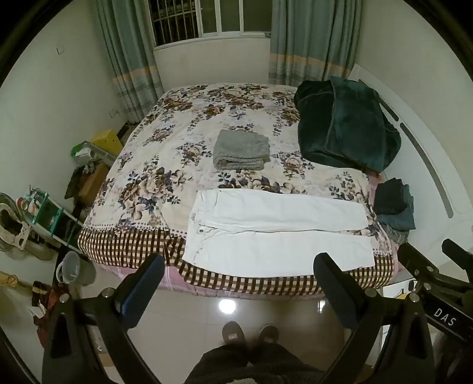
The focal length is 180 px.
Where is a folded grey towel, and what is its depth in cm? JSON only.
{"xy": [241, 149], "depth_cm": 99.8}
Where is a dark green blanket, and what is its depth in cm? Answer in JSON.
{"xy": [346, 127], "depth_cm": 88.8}
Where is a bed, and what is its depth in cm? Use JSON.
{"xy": [142, 245], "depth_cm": 78.8}
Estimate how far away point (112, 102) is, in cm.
184.1
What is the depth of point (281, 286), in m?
0.700
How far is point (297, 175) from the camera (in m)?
1.006
